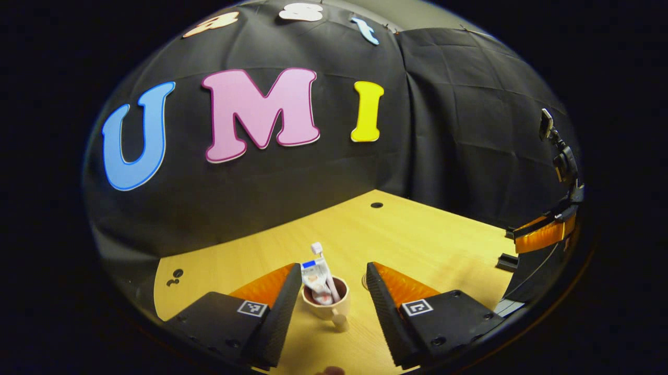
Judging by eye, the tabletop at (418, 239) is 42.9 cm from the camera.
The spot at (404, 234) appears at a camera distance of 46.7 cm.
Judging by eye, the spot at (283, 114) is 43.6 cm from the camera.
The estimated distance from the tabletop at (418, 239) to the spot at (296, 174) is 45.3 cm.
A straight line from the spot at (227, 109) to the spot at (416, 127) would be 89.4 cm long.
The distance between the camera and the spot at (443, 101) comes out to 63.7 cm.
In camera coordinates, the spot at (416, 127) has a depth of 79.0 cm.
The spot at (227, 109) appears at a camera distance of 33.7 cm.
